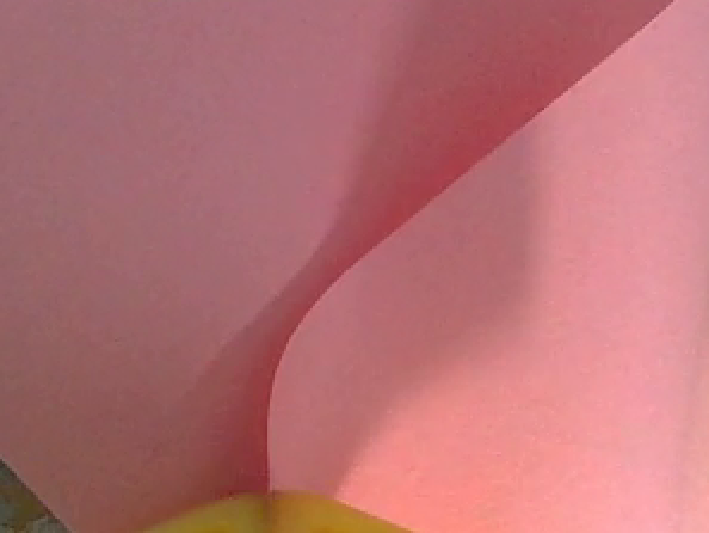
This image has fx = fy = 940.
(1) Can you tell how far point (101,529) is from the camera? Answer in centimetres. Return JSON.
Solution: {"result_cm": 8.9}
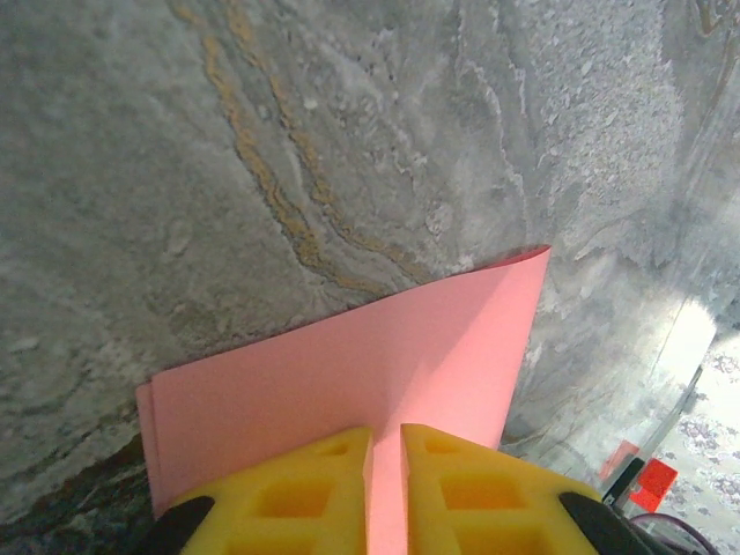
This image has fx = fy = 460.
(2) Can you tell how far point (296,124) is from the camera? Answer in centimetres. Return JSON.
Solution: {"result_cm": 5.4}
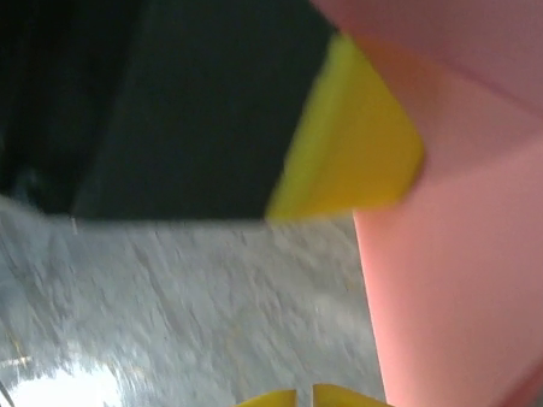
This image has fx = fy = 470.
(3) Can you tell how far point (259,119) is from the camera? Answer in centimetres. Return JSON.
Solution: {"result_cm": 8.2}
